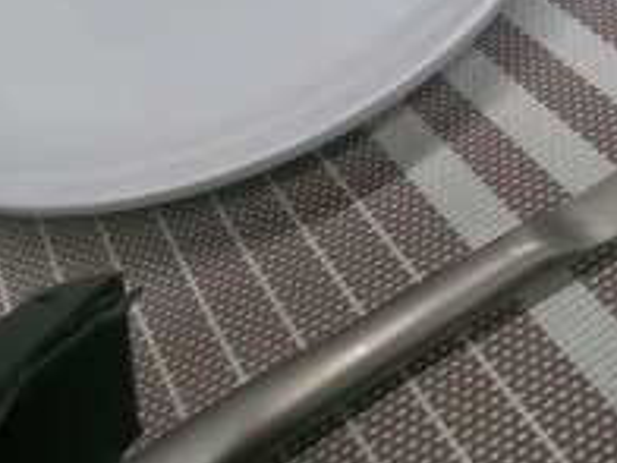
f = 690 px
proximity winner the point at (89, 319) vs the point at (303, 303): the point at (89, 319)
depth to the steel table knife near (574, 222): 12.7 centimeters
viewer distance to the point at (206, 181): 13.5 centimeters
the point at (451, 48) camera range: 13.8 centimeters
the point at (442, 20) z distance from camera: 14.9 centimeters
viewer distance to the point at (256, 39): 17.9 centimeters
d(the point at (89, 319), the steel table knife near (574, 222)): 9.0 centimeters
